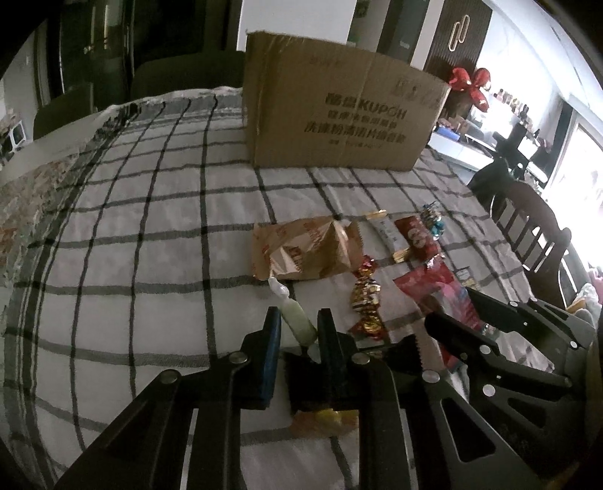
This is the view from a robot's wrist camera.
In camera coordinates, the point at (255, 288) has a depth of 15.8 centimetres.
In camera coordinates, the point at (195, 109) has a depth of 34.9 centimetres.
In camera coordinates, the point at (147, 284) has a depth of 14.3 centimetres.
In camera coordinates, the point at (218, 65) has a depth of 45.2 centimetres.
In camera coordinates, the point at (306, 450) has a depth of 9.9 centimetres.
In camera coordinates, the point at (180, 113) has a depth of 33.5 centimetres.
